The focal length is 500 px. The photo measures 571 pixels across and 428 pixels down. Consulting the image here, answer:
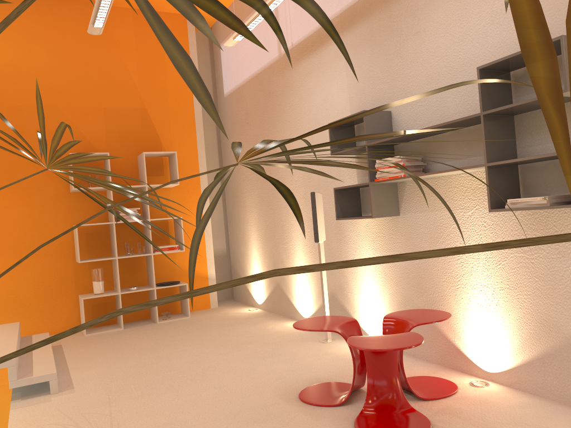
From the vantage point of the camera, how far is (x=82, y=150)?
5.82m

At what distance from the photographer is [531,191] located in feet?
8.96

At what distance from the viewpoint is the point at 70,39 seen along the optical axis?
581cm

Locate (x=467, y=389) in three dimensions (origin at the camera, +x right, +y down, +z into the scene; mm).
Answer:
(1092, 1052, 2976)

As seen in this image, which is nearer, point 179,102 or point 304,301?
point 304,301

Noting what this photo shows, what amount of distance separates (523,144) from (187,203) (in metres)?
4.46

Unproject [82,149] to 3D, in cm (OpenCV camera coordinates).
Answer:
(-239, -76, 582)

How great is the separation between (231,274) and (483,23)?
5051 millimetres

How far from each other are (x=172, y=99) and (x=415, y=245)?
158 inches

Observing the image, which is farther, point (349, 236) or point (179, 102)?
point (179, 102)

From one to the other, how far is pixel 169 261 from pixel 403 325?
394cm

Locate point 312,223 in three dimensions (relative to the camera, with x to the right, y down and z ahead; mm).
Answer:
(261, 91, 4871)

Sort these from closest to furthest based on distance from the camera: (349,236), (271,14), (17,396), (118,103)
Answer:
1. (271,14)
2. (17,396)
3. (349,236)
4. (118,103)

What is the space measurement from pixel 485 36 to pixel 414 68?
1.98 ft

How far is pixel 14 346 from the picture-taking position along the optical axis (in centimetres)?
382

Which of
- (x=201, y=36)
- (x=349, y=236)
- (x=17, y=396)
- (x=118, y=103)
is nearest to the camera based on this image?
(x=17, y=396)

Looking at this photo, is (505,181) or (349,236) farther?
(349,236)

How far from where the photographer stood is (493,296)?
3009 millimetres

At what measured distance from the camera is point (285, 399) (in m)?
3.06

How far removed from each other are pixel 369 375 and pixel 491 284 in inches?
37.3

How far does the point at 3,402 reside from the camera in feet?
17.6

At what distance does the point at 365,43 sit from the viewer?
393 cm

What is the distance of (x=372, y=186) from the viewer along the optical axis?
142 inches
